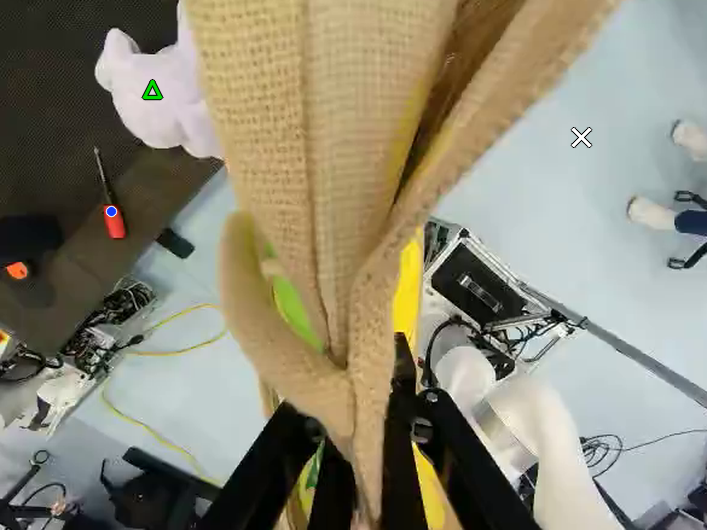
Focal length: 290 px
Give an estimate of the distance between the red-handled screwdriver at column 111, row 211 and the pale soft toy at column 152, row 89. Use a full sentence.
The estimated distance from the pale soft toy at column 152, row 89 to the red-handled screwdriver at column 111, row 211 is 30.7cm.

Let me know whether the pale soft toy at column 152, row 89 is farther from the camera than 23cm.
Yes

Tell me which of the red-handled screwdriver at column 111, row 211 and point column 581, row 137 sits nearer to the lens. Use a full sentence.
Between the red-handled screwdriver at column 111, row 211 and point column 581, row 137, the one closer to the camera is the red-handled screwdriver at column 111, row 211.

